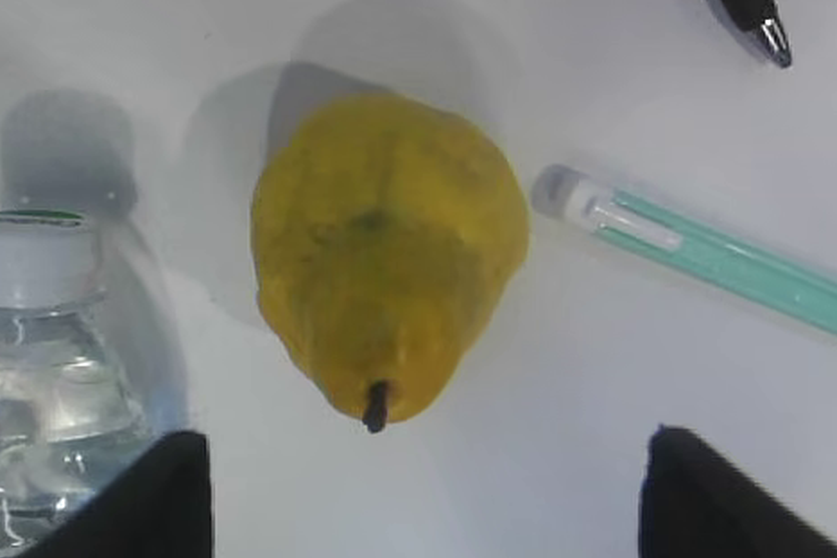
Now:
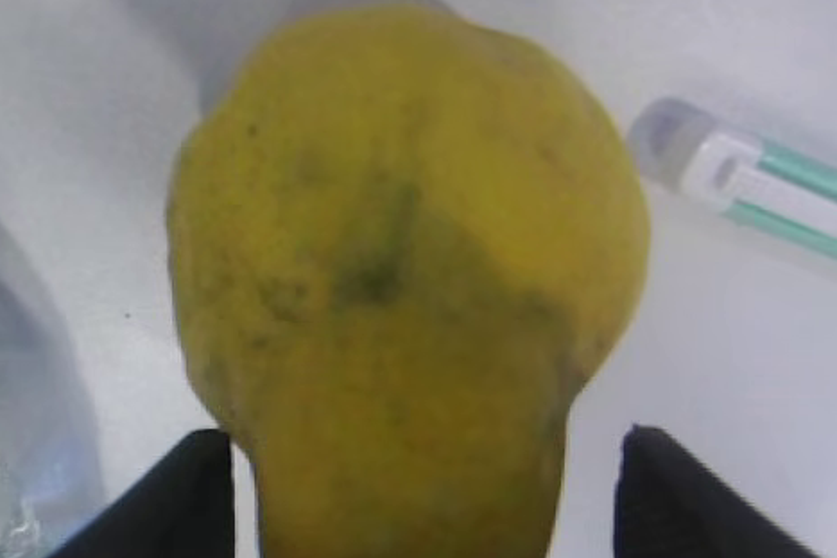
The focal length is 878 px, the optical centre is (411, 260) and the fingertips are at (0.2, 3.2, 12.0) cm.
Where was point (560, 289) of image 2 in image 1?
[472, 233]
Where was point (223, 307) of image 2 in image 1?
[285, 243]
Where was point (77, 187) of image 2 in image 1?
[191, 213]
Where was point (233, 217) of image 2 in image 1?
[293, 195]
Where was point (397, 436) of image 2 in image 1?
[381, 286]
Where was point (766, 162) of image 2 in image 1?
[617, 201]
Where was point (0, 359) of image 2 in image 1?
[130, 329]
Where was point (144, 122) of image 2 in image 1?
[234, 174]
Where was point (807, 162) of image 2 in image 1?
[644, 203]
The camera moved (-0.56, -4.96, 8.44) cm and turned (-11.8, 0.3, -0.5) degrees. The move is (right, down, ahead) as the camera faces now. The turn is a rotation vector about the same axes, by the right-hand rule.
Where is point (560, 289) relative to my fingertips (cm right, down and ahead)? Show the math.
Match in image 1: (472, 233)
Lens distortion: small
Corrected for the turn = (472, 233) rotated by (11.8, -0.3, 0.5) degrees = (470, 49)
Disparity in y = 49 - 289 = -240 px
Pixels from centre = 49 - 260 = -211 px
Depth = (focal length × move down - pixels from centre × move ahead) / disparity = (878 × (-4.96) - (-211) × 8.44) / (-240) = (-4354.88 - (-1780.84)) / (-240) = -2574.04 / (-240) = 10.7 cm
Right of the camera = (x - centre x) × depth / focal length = (560 - 411) × 10.7 / 878 = 1.8 cm
Down from the camera = (y - centre y) × depth / focal length = (289 - 260) × 10.7 / 878 = 0.4 cm
Offset = (right, down, depth) - fingertips = (1.8, 0.4, 10.7) - (0.2, 3.2, 12.0) = (1.6, -2.8, -1.3) cm
Between the fingers? no
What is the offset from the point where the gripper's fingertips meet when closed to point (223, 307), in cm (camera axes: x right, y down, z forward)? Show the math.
Match in image 1: (285, 243)
Lens distortion: small
Corrected for the turn = (285, 243) rotated by (11.8, -0.3, 0.5) degrees = (278, 58)
Disparity in y = 58 - 307 = -249 px
Pixels from centre = 58 - 260 = -202 px
Depth = (focal length × move down - pixels from centre × move ahead) / disparity = (878 × (-4.96) - (-202) × 8.44) / (-249) = (-4354.88 - (-1704.88)) / (-249) = -2650 / (-249) = 10.6 cm
Right of the camera = (x - centre x) × depth / focal length = (223 - 411) × 10.6 / 878 = -2.3 cm
Down from the camera = (y - centre y) × depth / focal length = (307 - 260) × 10.6 / 878 = 0.6 cm
Offset = (right, down, depth) - fingertips = (-2.3, 0.6, 10.6) - (0.2, 3.2, 12.0) = (-2.5, -2.6, -1.4) cm
Between the fingers? no
